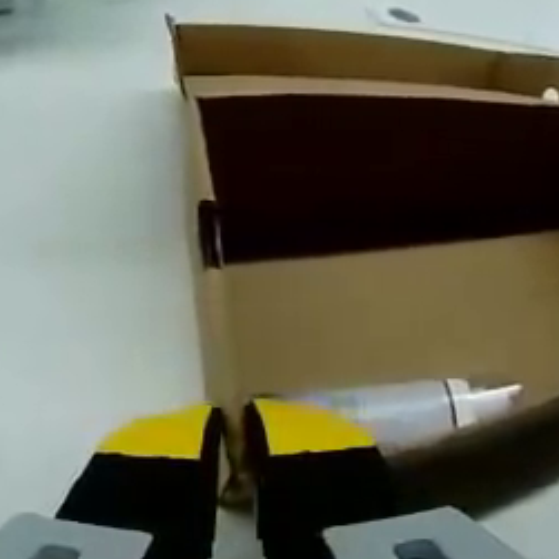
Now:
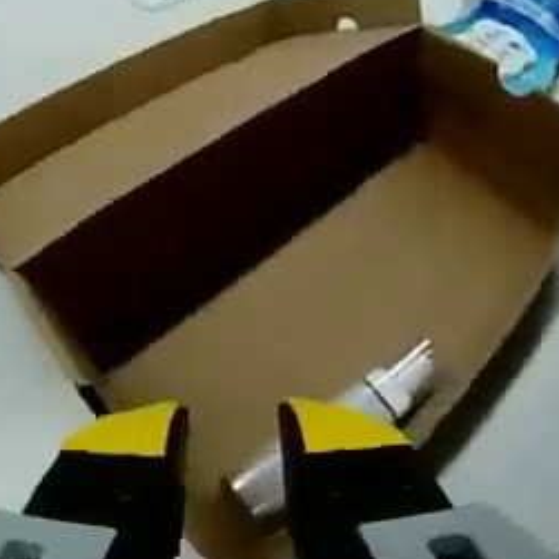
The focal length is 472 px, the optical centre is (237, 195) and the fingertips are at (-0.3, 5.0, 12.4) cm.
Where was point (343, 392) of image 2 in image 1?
[419, 385]
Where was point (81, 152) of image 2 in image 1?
[284, 80]
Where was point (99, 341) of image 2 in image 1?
[232, 230]
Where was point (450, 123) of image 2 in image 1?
out of view
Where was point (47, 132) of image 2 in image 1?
[259, 53]
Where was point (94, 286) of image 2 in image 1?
[254, 176]
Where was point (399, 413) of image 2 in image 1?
[459, 430]
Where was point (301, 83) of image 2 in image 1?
[501, 99]
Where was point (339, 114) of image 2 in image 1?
[523, 151]
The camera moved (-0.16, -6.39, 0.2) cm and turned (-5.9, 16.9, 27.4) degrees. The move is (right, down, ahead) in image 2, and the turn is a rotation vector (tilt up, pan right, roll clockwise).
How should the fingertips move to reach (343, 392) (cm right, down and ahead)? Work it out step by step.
Match in image 1: (419, 385)
Lens distortion: noticeable, but triangulation still works here
Without the rotation = (419, 385) rotated by (5.9, -16.9, -27.4) degrees = (321, 257)
Parallax in y = 257 − 392 = -135 px
Pixels from centre = 257 − 195 = 62 px
Depth = (focal length × move down − pixels from centre × move ahead) / parallax = (472 × (-6.39) − 62 × 0.2) / (-135) = (-3016.08 − 12.4) / (-135) = -3028.48 / (-135) = 22.4 cm
Right of the camera ≈ 5.5 cm
Down from the camera ≈ 10.2 cm
From the fingertips = (right, down, depth) − fingertips = (5.5, 10.2, 22.4) − (-0.3, 5.0, 12.4) = (5.8, 5.2, 10.0) cm
Would closing now pinch that exact spot? no
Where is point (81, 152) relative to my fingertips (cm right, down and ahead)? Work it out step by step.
Match in image 1: (284, 80)
Lens distortion: small
Without the rotation = (284, 80) rotated by (5.9, -16.9, -27.4) degrees = (73, 49)
Parallax in y = 49 − 152 = -103 px
Pixels from centre = 49 − 195 = -146 px
Depth = (focal length × move down − pixels from centre × move ahead) / parallax = (472 × (-6.39) − (-146) × 0.2) / (-103) = (-3016.08 − (-29.2)) / (-103) = -2986.88 / (-103) = 29.0 cm
Right of the camera ≈ -10.0 cm
Down from the camera ≈ -2.7 cm
From the fingertips = (right, down, depth) − fingertips = (-10.0, -2.7, 29.0) − (-0.3, 5.0, 12.4) = (-9.7, -7.7, 16.6) cm
Would closing now pinch that exact spot? no
